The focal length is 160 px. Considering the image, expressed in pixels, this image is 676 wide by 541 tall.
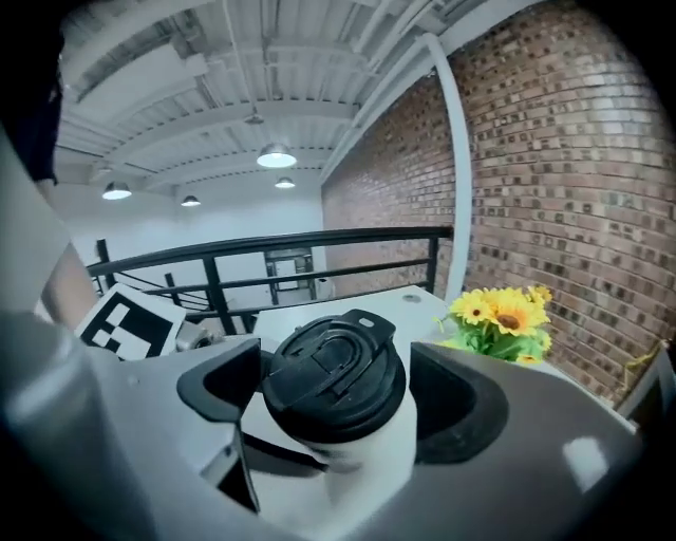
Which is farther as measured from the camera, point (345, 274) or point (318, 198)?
point (318, 198)

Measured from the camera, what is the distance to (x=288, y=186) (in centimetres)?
399.1

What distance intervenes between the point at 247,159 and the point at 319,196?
2639 millimetres

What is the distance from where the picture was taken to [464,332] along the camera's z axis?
184 mm

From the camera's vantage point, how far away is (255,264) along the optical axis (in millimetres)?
4901

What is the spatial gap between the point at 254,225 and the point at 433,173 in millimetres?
5143

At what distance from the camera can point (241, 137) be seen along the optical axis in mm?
2429

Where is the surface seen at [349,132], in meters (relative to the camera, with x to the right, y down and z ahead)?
(0.203, -2.086, 2.075)

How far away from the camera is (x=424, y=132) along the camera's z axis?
100.8 centimetres

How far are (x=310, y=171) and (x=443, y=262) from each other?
5248 millimetres

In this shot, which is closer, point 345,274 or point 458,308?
point 458,308

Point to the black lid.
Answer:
[332, 375]

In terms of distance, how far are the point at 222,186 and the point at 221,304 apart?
5.330 m

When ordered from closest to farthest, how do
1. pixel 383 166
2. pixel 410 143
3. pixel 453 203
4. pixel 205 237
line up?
pixel 453 203
pixel 410 143
pixel 383 166
pixel 205 237

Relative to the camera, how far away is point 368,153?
6.443ft

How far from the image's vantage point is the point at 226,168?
316.3 centimetres

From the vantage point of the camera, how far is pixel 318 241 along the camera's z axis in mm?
798

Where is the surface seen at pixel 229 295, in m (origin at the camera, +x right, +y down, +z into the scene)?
(-3.170, 0.910, 4.172)
